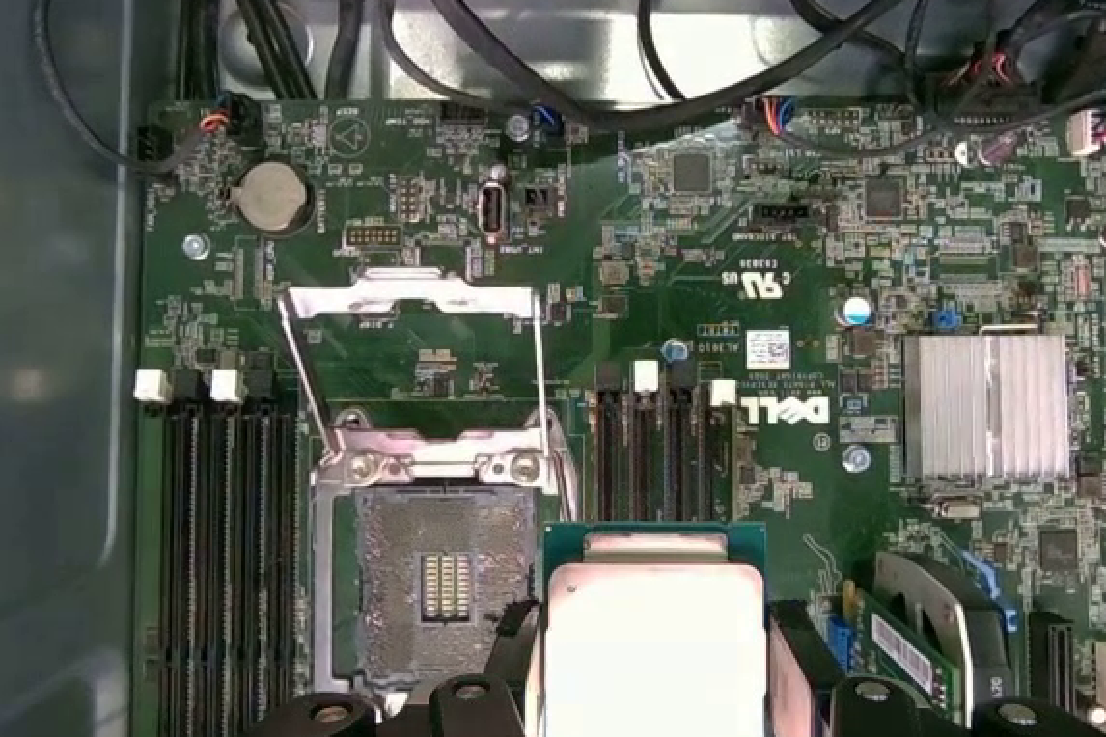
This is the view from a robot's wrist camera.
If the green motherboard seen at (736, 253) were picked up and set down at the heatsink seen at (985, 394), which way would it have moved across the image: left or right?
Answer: right
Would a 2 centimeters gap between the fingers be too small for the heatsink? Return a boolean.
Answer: true
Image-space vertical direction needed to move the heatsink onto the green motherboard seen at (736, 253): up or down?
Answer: up
